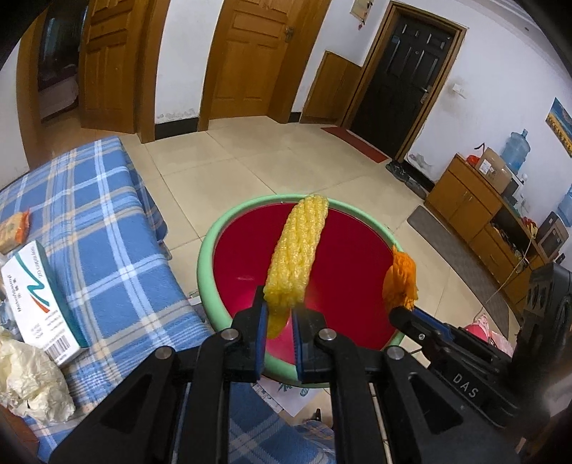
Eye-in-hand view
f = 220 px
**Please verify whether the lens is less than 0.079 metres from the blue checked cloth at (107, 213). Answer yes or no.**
No.

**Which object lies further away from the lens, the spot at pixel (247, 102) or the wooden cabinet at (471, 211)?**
The spot at pixel (247, 102).

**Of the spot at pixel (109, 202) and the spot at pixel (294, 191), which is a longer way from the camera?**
The spot at pixel (294, 191).

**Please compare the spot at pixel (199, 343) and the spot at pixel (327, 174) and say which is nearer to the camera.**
The spot at pixel (199, 343).

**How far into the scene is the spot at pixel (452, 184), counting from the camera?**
About 1.4 metres.

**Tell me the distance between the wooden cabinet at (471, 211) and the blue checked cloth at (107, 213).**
About 2.1 metres.

